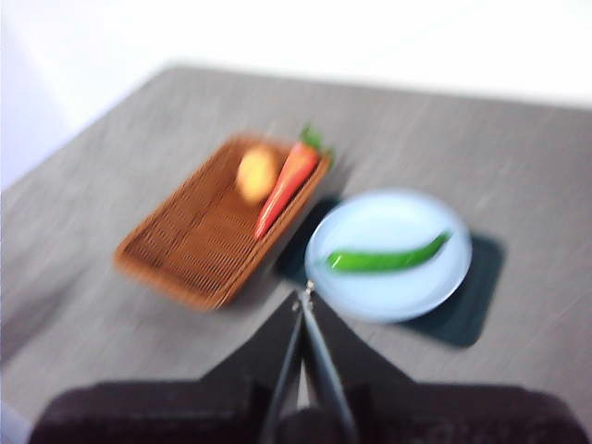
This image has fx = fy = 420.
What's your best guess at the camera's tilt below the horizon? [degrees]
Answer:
47
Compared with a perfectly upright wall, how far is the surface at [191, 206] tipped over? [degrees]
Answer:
15
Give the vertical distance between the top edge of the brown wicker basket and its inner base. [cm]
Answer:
5.6
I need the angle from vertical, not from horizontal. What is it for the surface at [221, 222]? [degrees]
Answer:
89
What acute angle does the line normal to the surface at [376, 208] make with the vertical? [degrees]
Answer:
31
